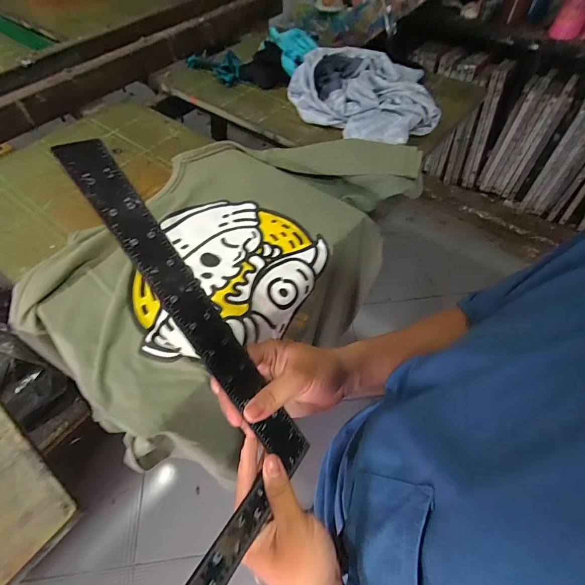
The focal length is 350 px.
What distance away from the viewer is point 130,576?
101.2 centimetres

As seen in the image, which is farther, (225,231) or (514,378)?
(225,231)

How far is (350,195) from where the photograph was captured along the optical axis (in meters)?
0.625

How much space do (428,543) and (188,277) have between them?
23.5 cm

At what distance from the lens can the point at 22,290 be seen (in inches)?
18.10

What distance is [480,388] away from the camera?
228 millimetres

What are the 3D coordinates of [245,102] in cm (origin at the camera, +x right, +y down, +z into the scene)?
(-9.6, -38.9, 72.7)

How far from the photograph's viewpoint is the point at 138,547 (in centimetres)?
105.7

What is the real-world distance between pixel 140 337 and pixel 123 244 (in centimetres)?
18.4

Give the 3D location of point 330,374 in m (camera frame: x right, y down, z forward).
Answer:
(0.032, 0.069, 0.298)

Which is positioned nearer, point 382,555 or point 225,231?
point 382,555

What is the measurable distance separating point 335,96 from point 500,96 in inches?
55.89

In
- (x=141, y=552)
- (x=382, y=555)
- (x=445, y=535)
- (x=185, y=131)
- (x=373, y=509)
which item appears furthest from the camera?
(x=141, y=552)

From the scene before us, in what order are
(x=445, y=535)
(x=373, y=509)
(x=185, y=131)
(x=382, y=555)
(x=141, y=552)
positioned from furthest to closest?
(x=141, y=552)
(x=185, y=131)
(x=373, y=509)
(x=382, y=555)
(x=445, y=535)

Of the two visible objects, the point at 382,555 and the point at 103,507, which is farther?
the point at 103,507

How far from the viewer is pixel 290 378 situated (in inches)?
11.27

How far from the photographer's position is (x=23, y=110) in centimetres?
71.0

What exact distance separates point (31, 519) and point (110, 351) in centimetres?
16.3

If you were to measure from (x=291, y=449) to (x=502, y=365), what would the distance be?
6.99 inches

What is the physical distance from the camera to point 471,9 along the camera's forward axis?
164.0 cm

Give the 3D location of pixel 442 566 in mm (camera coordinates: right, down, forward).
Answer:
(77, 140, 181)

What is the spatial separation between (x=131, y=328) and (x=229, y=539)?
0.849 ft

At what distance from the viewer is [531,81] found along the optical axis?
1577mm
